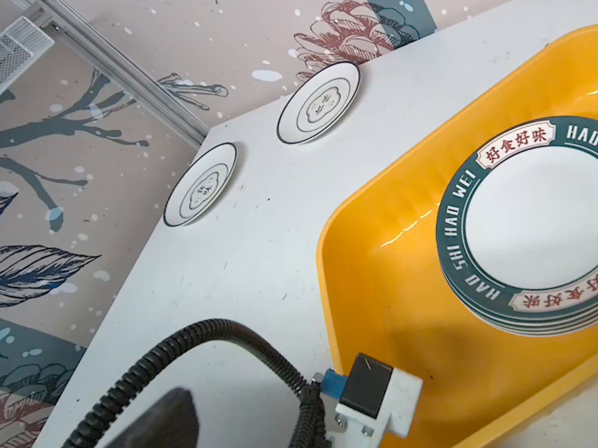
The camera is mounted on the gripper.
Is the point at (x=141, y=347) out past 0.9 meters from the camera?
No.

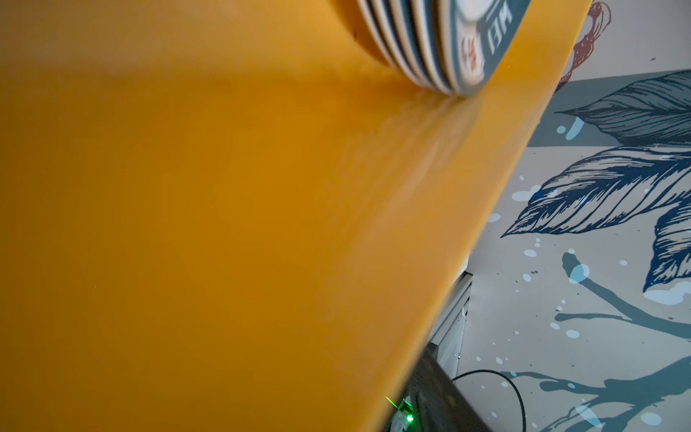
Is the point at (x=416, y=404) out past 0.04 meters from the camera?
Yes.

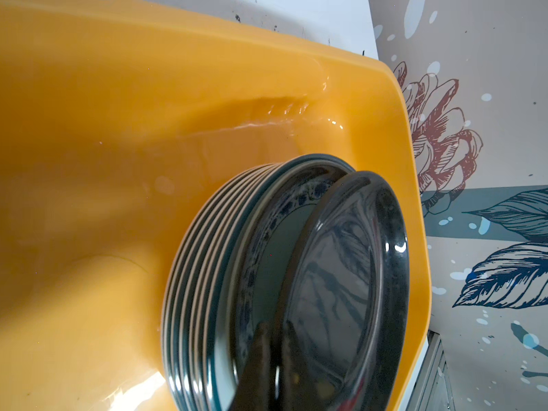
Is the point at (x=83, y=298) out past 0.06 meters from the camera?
Yes.

